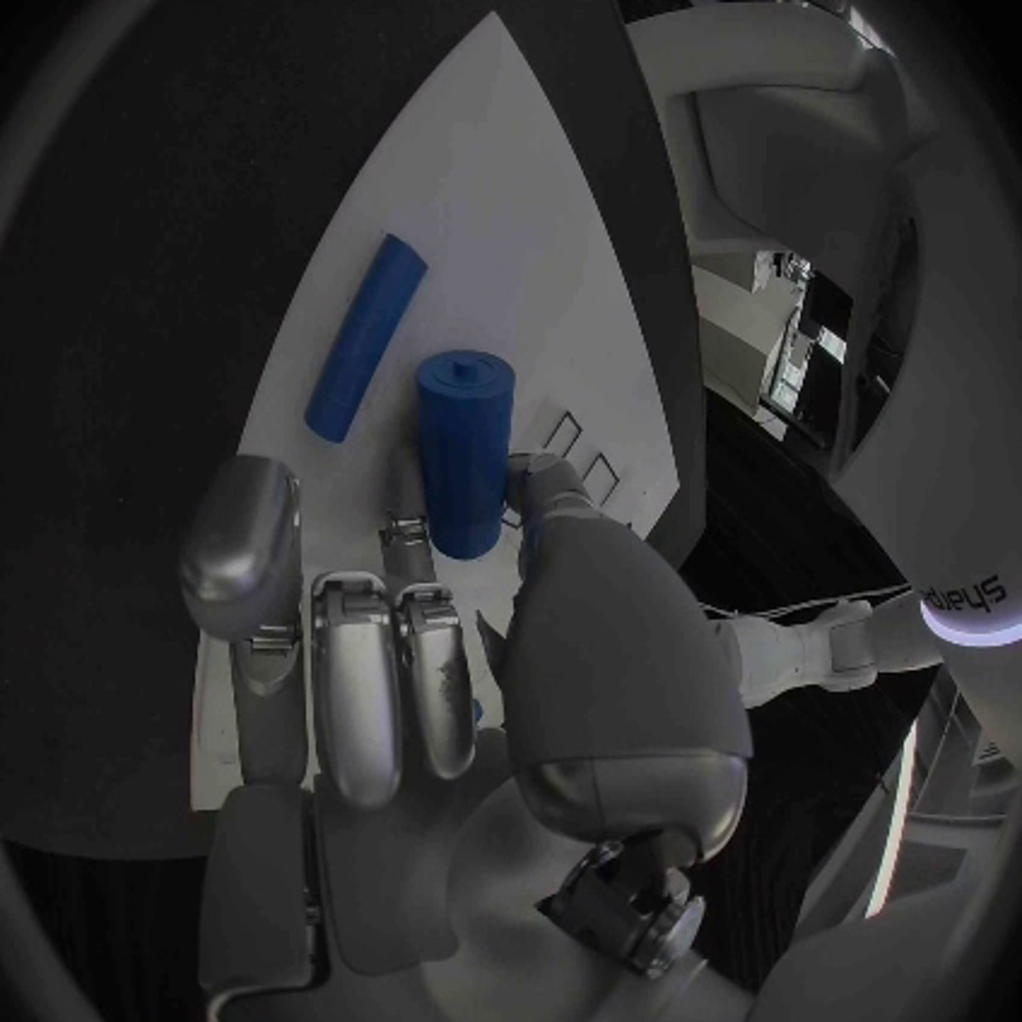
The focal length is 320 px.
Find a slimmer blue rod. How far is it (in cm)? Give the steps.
Pixel: (365, 333)
Edges: (316, 434), (408, 246)
Size in the image = sqrt((408 - 316)^2 + (434 - 246)^2) = 209 px
Physical size: about 5.0 cm
Depth = focal length * physical size / size in the image = 320 * 5.0 / 209 = 7.7 cm
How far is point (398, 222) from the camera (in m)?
0.076
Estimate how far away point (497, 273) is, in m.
0.103
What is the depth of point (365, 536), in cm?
13.3
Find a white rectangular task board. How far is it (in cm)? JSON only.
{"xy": [488, 184], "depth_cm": 8.2}
